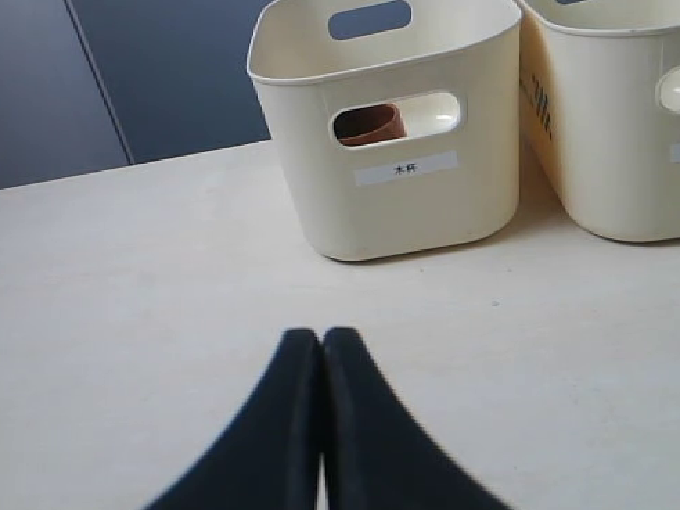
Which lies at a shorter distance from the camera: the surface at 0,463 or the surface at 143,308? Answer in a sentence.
The surface at 0,463 is closer.

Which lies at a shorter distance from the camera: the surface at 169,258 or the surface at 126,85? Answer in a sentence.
The surface at 169,258 is closer.

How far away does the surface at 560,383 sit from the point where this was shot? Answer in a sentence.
That's 38 cm.

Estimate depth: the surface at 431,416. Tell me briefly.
38 cm from the camera.

